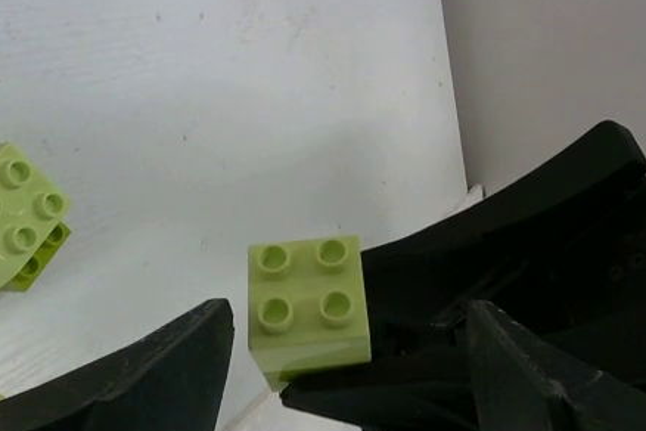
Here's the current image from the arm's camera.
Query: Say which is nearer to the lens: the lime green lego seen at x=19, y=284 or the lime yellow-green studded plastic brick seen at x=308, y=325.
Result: the lime yellow-green studded plastic brick
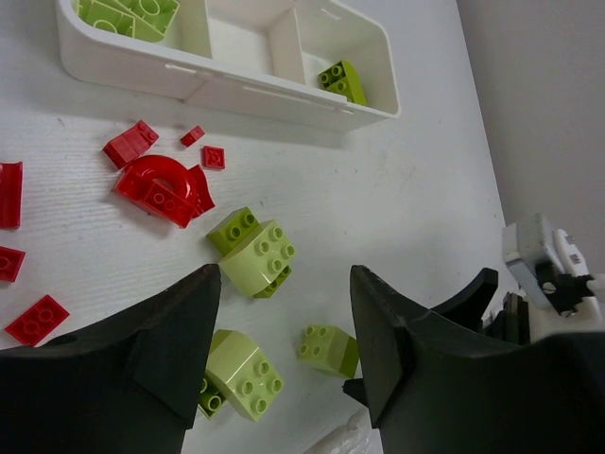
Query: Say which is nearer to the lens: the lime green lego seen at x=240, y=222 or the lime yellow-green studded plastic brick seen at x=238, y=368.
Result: the lime yellow-green studded plastic brick
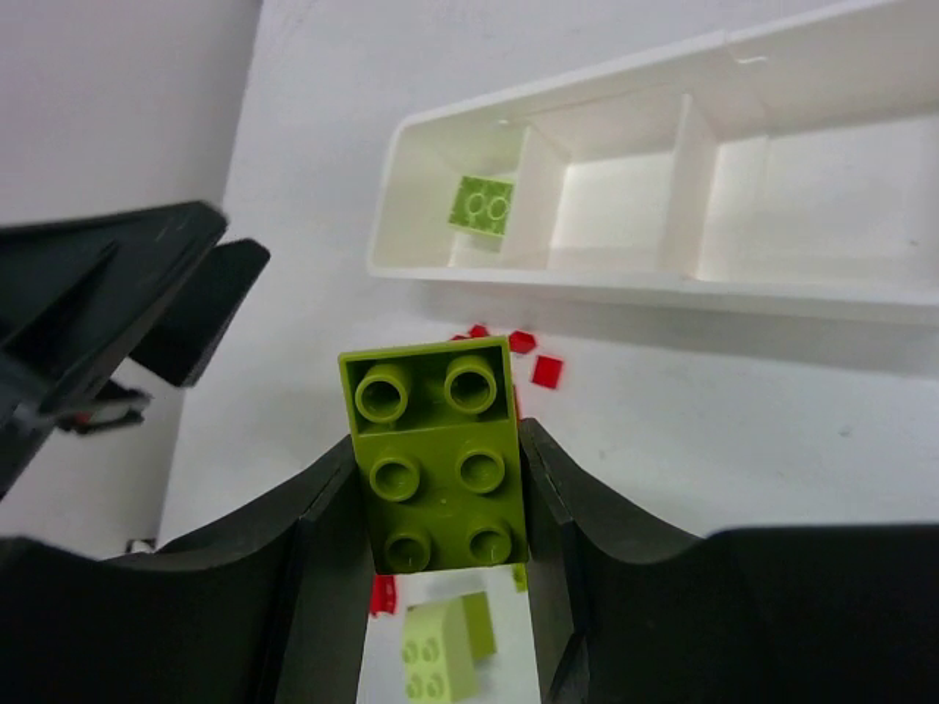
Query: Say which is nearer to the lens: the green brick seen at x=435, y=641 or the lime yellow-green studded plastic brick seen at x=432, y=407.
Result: the lime yellow-green studded plastic brick
